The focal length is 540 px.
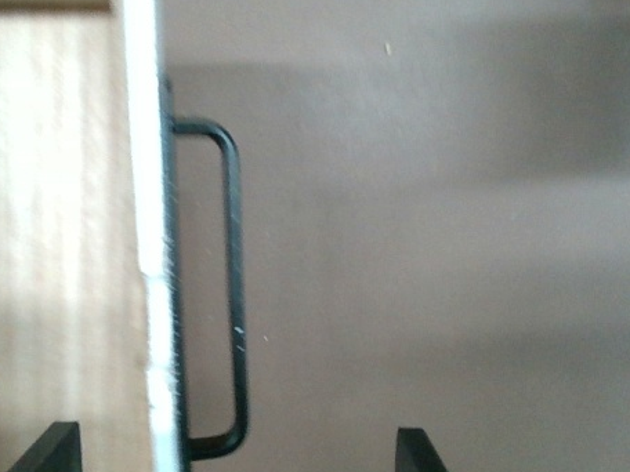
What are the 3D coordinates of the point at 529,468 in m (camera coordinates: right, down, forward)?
(0.182, 0.198, 0.460)

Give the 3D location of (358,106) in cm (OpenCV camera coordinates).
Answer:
(3.2, -9.8, 41.5)

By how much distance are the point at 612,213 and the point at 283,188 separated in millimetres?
271

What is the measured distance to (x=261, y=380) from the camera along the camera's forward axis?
0.42 metres

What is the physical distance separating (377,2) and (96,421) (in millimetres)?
348

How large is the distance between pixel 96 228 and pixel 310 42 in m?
0.23

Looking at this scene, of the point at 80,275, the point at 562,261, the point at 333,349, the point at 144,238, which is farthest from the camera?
the point at 562,261

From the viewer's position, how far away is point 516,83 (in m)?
0.43

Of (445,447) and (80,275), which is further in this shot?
(445,447)

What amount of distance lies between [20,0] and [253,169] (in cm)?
20.2

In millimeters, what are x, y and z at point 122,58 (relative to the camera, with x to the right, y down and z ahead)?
(-92, -84, 250)

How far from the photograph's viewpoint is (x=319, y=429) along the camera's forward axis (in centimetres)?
42.7

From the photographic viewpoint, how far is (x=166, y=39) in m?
0.39

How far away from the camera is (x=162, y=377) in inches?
6.12

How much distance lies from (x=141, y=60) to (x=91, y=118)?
11.0 cm

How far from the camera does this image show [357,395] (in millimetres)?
430

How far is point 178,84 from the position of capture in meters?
0.39

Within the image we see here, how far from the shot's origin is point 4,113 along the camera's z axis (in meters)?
0.24

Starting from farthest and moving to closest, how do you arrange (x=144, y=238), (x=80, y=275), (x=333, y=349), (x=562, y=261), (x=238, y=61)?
(x=562, y=261) > (x=333, y=349) > (x=238, y=61) > (x=80, y=275) > (x=144, y=238)

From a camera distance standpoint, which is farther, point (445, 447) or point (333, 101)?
point (445, 447)

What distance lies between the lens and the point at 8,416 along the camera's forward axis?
0.25 meters

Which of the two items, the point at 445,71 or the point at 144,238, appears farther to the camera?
the point at 445,71

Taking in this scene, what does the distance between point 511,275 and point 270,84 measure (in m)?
0.24
